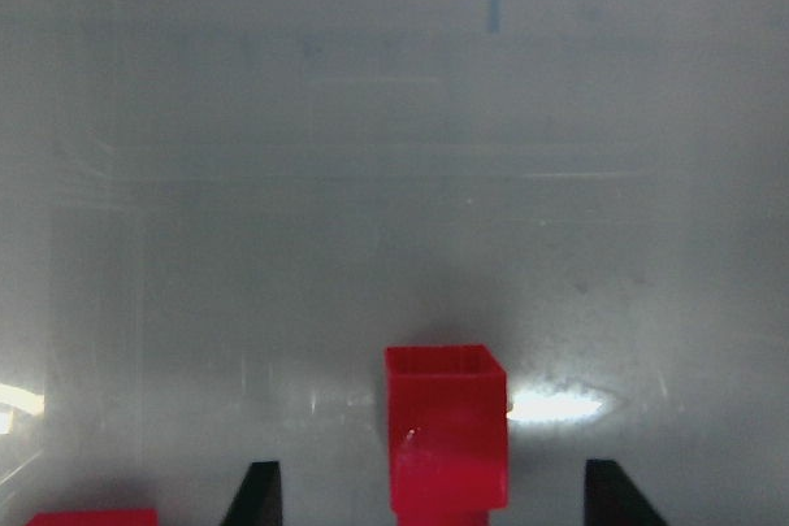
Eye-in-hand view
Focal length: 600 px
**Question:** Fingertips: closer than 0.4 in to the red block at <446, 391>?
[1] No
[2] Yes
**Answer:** [1]

